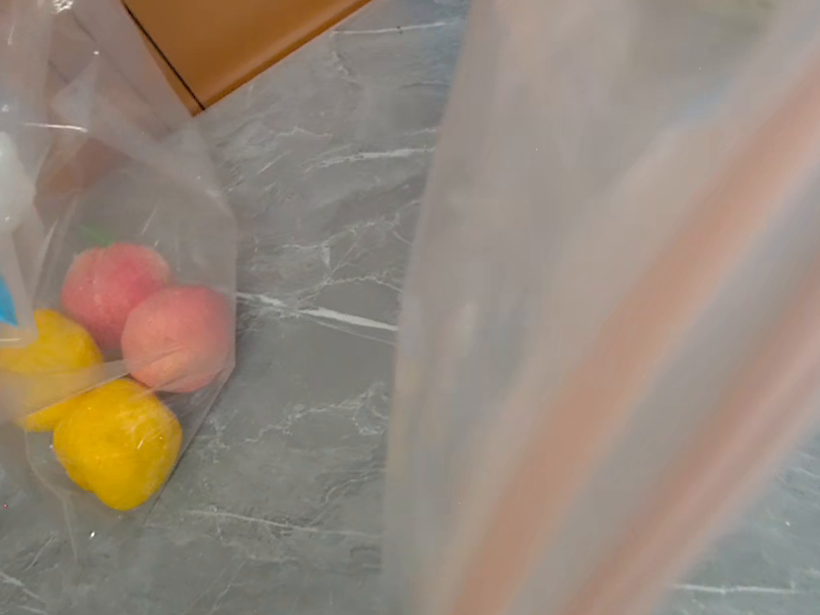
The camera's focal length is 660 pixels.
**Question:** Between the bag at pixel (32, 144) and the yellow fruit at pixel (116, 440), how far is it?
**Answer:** 14.8 centimeters

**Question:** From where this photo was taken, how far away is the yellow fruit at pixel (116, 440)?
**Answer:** 35.4 centimeters

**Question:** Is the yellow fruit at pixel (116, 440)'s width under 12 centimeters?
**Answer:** yep

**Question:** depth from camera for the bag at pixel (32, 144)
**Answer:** 32.1 centimeters

